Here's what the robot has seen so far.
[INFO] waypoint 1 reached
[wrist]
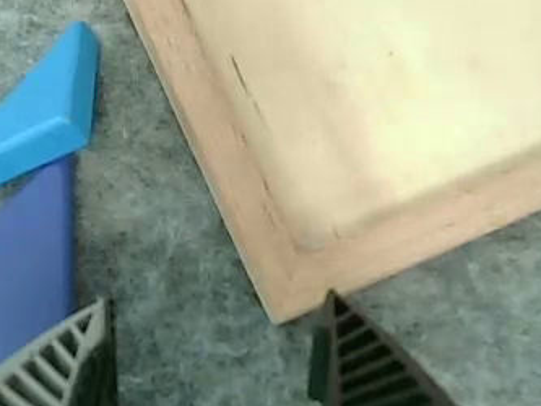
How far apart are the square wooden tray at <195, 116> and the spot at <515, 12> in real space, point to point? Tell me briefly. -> approx 8.9 centimetres
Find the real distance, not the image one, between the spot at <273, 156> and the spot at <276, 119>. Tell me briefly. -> approx 0.9 centimetres
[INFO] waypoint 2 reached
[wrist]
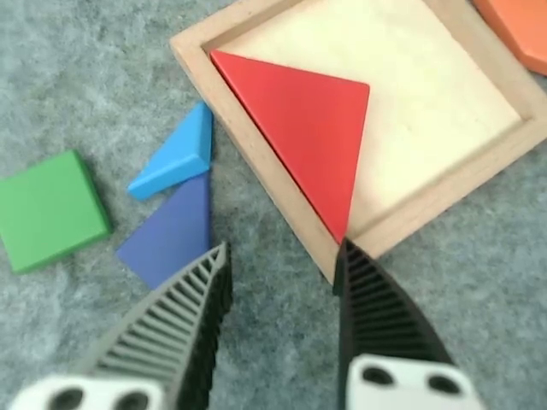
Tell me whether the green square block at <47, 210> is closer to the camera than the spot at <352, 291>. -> No
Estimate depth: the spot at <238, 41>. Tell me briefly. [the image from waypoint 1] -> It's about 18.1 centimetres away.
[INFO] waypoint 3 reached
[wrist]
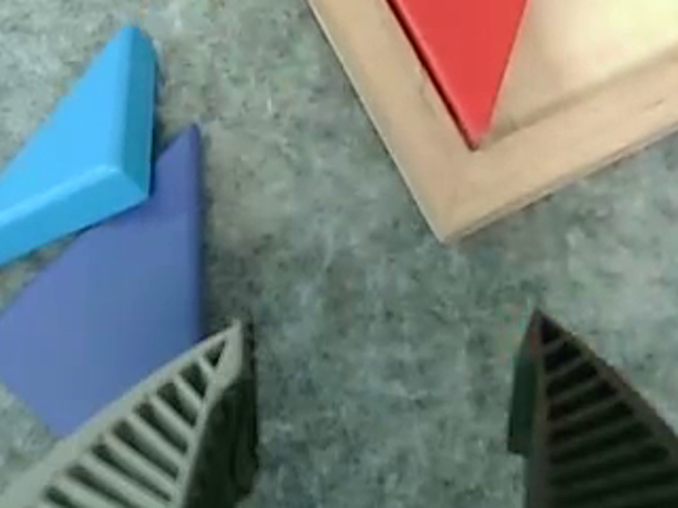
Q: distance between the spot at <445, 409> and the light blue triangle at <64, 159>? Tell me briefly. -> They're about 7.1 centimetres apart.
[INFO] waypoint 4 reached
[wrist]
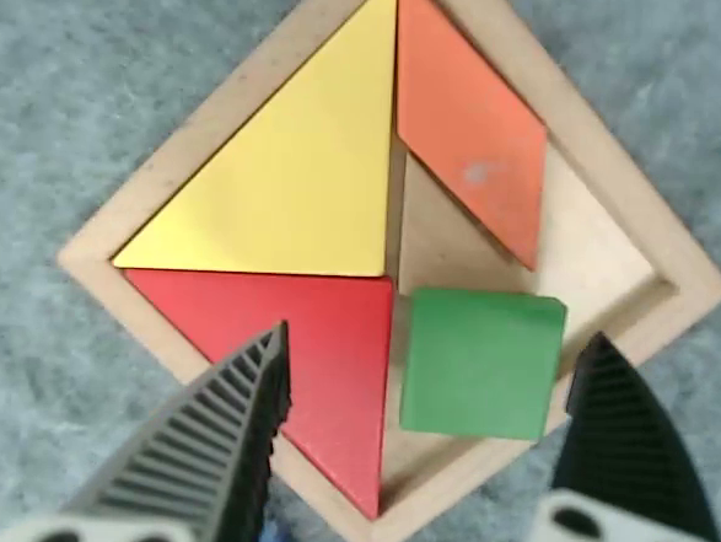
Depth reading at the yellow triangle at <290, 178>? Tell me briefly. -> Depth: 12.0 centimetres.
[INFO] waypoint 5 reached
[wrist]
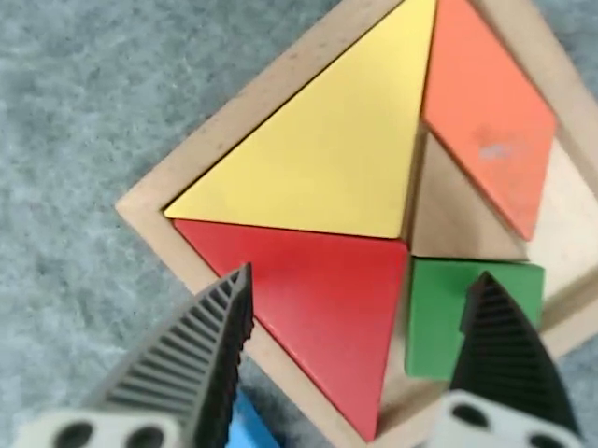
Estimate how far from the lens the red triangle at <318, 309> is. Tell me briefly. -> 12.2 centimetres or so.
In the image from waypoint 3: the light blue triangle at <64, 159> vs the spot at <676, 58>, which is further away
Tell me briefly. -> Farther: the spot at <676, 58>
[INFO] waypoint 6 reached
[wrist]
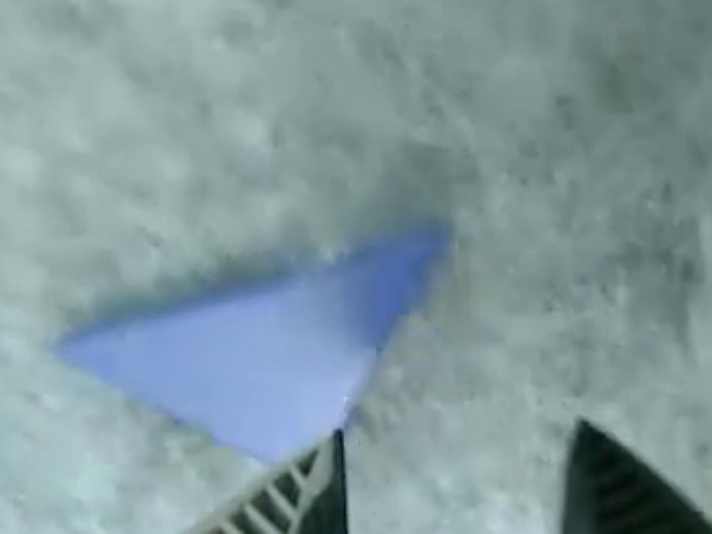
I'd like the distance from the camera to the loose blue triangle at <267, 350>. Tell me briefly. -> 13.3 centimetres or so.
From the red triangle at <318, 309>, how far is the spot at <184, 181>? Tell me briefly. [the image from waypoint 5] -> My estimate is 5.2 centimetres.
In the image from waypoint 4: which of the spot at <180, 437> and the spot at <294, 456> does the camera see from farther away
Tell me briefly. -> The spot at <294, 456>.
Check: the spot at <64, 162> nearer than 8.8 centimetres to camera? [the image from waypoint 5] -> No
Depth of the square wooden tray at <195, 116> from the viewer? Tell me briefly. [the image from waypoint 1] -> It's 16.2 centimetres away.
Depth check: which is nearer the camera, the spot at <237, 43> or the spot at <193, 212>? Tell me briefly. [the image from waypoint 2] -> That would be the spot at <193, 212>.
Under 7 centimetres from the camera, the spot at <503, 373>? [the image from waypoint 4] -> No
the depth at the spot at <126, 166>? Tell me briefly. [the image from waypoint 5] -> The spot at <126, 166> sits about 11.6 centimetres away.
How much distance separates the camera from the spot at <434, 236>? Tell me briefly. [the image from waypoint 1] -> Maybe 16.7 centimetres.
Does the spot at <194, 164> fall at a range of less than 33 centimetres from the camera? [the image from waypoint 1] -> Yes
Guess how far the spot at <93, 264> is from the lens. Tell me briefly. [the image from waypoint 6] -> 13.5 centimetres or so.
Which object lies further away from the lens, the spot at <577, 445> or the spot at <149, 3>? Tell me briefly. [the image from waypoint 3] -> The spot at <149, 3> is more distant.
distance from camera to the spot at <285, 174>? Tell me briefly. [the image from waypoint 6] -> 12.9 centimetres.
